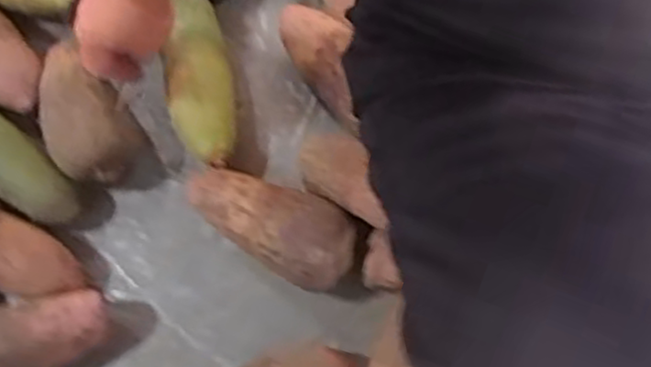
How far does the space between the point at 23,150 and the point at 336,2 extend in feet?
1.071

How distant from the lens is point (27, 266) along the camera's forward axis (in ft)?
2.175

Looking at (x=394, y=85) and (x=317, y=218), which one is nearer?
(x=394, y=85)

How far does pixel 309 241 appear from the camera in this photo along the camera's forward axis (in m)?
0.604

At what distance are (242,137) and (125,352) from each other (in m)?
0.233

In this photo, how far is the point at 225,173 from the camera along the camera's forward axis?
25.94 inches

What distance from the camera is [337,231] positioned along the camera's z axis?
608 millimetres

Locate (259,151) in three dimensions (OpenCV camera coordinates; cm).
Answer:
(-6.2, -3.0, 73.5)

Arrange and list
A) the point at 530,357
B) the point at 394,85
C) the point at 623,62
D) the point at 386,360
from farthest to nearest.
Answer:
1. the point at 386,360
2. the point at 394,85
3. the point at 623,62
4. the point at 530,357

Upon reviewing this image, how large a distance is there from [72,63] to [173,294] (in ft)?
0.789

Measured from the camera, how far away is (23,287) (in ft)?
2.162

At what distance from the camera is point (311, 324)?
0.660 meters

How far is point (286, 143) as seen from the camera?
28.94 inches

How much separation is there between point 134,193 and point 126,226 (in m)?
0.033

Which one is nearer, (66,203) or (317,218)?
(317,218)

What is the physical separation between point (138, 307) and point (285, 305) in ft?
0.448

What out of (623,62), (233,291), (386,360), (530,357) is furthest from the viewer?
(233,291)

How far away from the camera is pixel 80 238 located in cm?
71.9

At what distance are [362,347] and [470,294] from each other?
1.256 feet

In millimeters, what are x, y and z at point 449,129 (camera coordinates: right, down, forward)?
(58, -25, 322)

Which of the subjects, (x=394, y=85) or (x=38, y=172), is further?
(x=38, y=172)

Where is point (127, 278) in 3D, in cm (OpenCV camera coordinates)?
(-18.0, 9.1, 70.0)

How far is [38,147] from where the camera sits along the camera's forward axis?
71.4 cm
